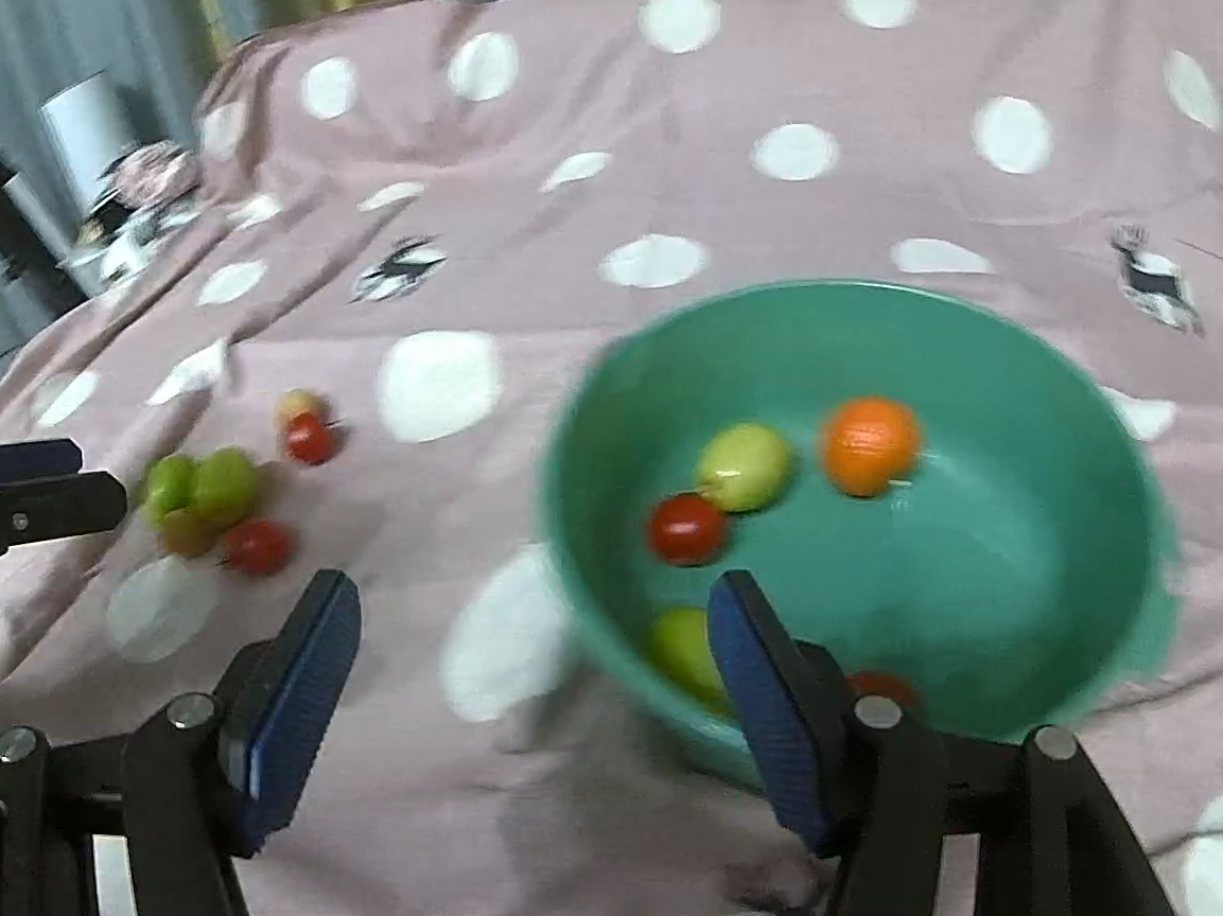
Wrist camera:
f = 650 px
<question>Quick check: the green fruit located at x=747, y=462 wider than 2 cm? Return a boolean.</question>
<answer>True</answer>
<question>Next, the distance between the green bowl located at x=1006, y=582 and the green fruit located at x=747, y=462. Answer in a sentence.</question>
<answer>The 3D distance between the green bowl located at x=1006, y=582 and the green fruit located at x=747, y=462 comes to 12.1 cm.</answer>
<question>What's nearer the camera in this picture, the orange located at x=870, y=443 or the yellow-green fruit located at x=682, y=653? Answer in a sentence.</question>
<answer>When the orange located at x=870, y=443 and the yellow-green fruit located at x=682, y=653 are compared by distance to the camera, the closer is the yellow-green fruit.</answer>
